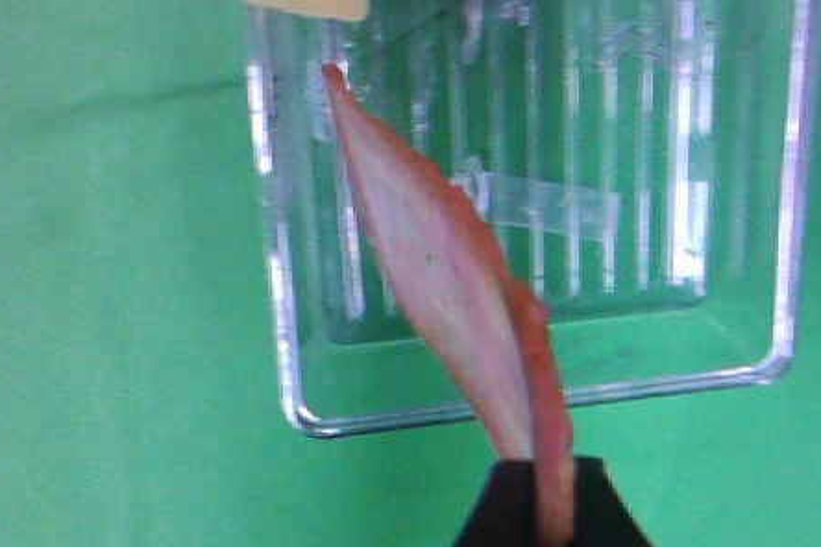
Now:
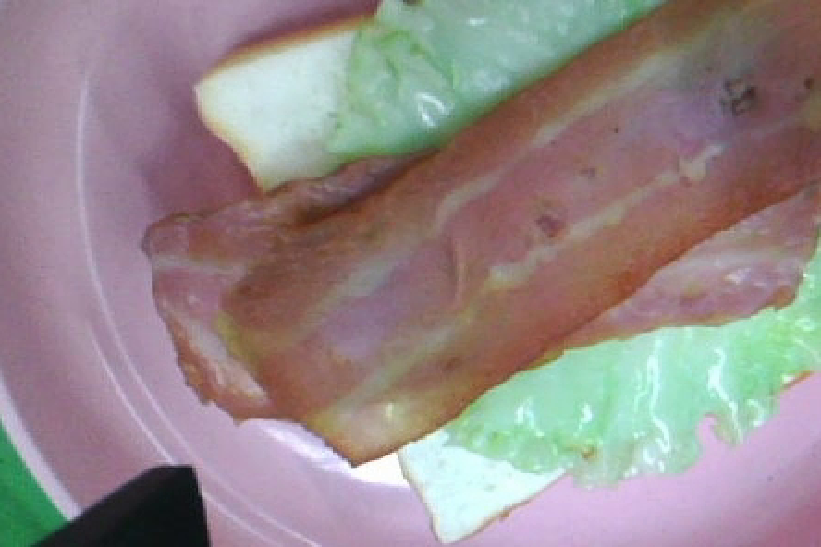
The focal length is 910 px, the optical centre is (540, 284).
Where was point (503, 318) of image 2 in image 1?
out of view
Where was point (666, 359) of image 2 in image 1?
out of view
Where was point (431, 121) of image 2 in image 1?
out of view
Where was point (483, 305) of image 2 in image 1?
out of view
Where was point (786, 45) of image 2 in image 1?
out of view
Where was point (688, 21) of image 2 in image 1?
out of view
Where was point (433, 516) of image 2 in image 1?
out of view
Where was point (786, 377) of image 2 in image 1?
out of view
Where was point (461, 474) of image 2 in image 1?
out of view
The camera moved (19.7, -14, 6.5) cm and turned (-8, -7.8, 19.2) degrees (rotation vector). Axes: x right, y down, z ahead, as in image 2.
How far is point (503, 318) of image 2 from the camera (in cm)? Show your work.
Match in image 1: out of view, so can't triangulate
Depth by eye ≈ 16.9 cm
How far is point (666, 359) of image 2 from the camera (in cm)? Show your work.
Match in image 1: out of view, so can't triangulate
Depth by eye ≈ 18.9 cm
